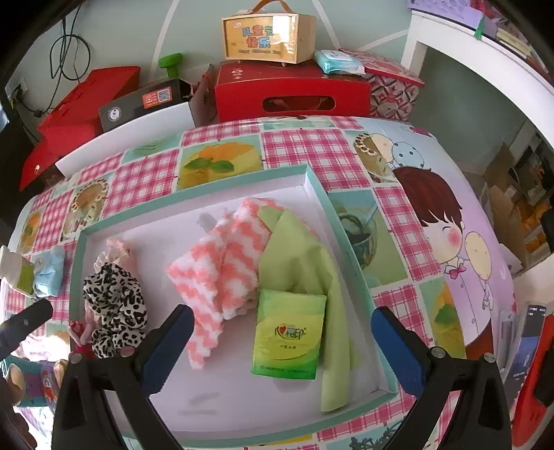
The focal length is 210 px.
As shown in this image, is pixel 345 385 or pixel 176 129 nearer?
pixel 345 385

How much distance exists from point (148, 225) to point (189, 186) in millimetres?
70

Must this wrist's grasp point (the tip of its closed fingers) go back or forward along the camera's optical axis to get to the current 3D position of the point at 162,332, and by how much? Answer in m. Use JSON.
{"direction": "back", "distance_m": 0.054}

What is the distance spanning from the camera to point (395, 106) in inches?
17.00

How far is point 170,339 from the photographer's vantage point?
7.7 cm

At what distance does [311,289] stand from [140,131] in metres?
0.418

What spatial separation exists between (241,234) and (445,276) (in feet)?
0.716

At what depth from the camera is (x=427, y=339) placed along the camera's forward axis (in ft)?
0.506

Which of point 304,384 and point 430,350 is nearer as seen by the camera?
point 430,350

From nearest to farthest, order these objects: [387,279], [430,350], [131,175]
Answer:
[430,350] < [387,279] < [131,175]

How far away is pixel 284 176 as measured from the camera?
8.61 inches

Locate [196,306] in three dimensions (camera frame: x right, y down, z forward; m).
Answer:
(-0.062, 0.046, 0.145)

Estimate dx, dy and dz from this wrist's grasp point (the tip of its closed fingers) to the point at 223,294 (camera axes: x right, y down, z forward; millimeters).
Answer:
(-38, -3, 4)

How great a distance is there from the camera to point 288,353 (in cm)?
13.3

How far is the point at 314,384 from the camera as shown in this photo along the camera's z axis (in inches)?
5.65

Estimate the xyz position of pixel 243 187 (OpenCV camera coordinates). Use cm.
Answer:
(-3.9, -5.9, 21.6)

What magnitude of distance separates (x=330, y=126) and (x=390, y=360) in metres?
0.326

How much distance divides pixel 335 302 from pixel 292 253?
0.159ft

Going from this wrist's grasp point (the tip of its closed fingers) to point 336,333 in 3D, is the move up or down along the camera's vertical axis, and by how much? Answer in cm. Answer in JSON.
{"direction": "down", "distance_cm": 2.8}

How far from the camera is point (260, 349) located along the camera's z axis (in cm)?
13.6

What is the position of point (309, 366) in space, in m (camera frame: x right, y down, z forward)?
(0.020, 0.086, 0.131)

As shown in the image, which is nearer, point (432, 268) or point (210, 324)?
point (210, 324)

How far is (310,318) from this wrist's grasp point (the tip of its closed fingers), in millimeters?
28

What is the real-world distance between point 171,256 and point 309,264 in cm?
13.7

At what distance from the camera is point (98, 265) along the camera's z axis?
0.159 meters

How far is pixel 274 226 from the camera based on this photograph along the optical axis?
170mm

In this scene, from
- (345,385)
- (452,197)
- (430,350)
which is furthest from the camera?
(452,197)
